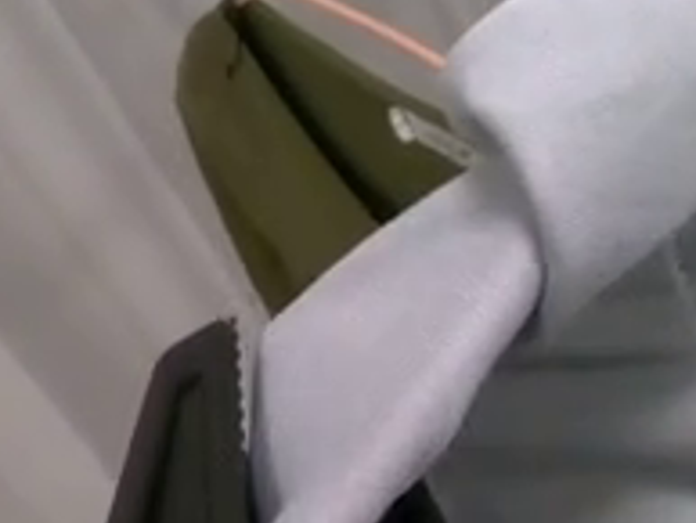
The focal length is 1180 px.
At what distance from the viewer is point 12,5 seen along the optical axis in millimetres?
967

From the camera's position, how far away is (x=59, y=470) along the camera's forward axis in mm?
1057

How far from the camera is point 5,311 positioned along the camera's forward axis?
99.9 cm

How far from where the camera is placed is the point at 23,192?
3.262 feet
